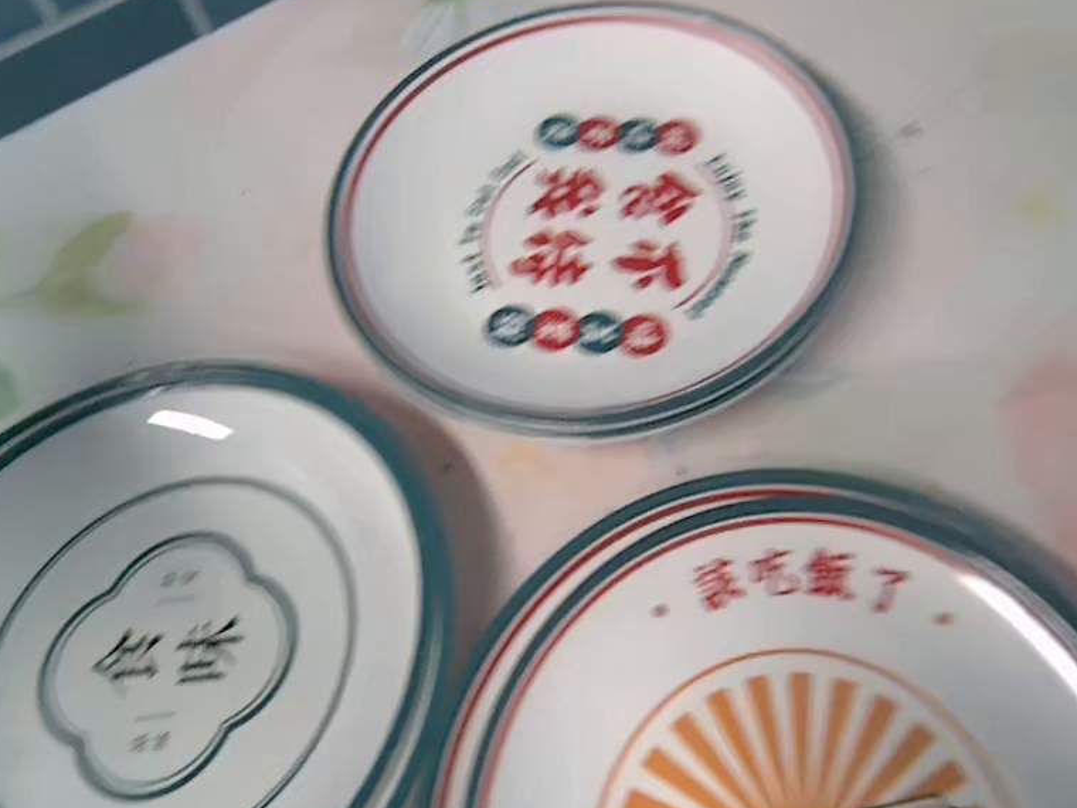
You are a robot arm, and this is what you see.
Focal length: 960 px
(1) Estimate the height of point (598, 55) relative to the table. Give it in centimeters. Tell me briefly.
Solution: Measured up from the table, point (598, 55) is at 2.2 cm.
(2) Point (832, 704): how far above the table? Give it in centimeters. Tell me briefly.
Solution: Point (832, 704) is 1.7 cm above the table.
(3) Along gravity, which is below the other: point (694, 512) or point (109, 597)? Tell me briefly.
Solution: The one that's lower is point (109, 597).
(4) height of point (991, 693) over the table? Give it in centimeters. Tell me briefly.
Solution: Point (991, 693) is 1.9 cm above the table.
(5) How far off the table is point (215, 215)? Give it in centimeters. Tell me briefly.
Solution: Point (215, 215) is 0.0 cm above the table.
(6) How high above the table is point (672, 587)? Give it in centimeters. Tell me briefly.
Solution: Measured up from the table, point (672, 587) is at 2.3 cm.
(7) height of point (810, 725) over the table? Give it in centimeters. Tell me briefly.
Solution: Measured up from the table, point (810, 725) is at 1.6 cm.
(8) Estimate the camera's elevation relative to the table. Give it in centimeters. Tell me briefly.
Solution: The lens's height over the table is 29.3 cm.
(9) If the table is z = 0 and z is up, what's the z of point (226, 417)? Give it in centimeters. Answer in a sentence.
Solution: Relative to the table, the height of point (226, 417) is 1.8 cm.
